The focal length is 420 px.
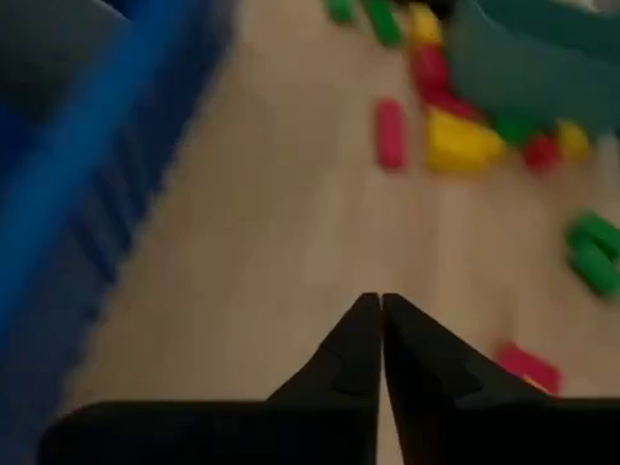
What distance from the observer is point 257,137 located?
1.504ft

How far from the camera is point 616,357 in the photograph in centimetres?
39.8

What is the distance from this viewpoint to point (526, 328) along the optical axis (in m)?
0.399

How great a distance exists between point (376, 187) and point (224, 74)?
22.2cm

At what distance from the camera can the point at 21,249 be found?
17.1 centimetres

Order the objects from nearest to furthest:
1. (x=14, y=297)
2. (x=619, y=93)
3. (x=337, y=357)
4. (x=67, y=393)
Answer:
(x=337, y=357) < (x=14, y=297) < (x=67, y=393) < (x=619, y=93)

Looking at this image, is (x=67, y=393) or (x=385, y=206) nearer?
(x=67, y=393)

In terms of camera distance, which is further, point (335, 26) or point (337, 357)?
point (335, 26)

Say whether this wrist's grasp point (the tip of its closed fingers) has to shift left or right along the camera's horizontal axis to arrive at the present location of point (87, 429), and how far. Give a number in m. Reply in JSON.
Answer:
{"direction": "left", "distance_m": 0.038}

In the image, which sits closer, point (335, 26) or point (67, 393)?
point (67, 393)

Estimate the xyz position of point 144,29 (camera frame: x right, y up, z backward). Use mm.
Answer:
(-90, 111, -234)

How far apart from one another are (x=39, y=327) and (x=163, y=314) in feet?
0.425

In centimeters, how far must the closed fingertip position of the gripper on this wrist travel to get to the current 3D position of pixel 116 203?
24.1

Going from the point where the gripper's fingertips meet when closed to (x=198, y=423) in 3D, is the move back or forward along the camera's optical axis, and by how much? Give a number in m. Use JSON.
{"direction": "back", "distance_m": 0.072}

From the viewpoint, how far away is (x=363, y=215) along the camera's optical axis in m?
0.432

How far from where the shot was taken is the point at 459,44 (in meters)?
0.478

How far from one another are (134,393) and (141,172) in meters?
0.170

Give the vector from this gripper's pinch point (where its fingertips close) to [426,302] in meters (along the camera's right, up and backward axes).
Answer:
(0.095, -0.048, -0.289)

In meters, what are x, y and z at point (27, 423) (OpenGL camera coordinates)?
(-0.171, -0.116, -0.265)

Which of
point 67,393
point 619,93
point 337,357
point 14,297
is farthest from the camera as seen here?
point 619,93

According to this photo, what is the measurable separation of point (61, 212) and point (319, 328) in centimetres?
24.0

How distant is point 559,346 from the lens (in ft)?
1.294

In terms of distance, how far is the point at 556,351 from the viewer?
1.284 ft

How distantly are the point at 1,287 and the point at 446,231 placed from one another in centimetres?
37.8

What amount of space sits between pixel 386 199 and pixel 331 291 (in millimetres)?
123

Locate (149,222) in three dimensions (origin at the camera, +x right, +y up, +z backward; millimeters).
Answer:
(-147, 9, -396)

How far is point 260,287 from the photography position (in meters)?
0.382
